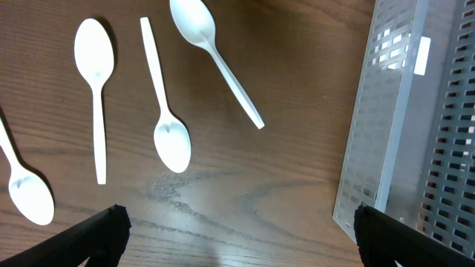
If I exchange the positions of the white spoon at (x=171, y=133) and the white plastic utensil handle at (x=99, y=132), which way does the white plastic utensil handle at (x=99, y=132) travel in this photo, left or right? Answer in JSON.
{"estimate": "right"}
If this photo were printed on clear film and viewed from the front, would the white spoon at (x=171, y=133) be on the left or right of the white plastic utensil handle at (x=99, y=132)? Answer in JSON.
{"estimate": "right"}
